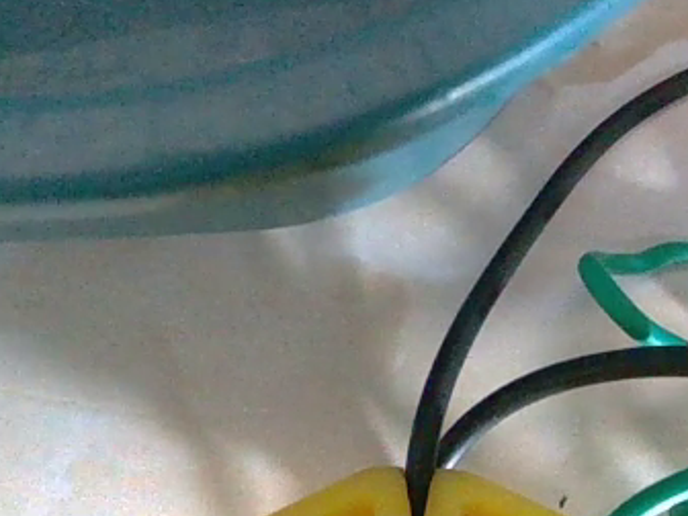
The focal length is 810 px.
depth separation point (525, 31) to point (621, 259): 2 in
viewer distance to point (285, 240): 4 in
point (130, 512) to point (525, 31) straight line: 3 in
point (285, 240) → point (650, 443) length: 2 in
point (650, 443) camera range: 4 in
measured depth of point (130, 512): 4 in
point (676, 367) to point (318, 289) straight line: 2 in
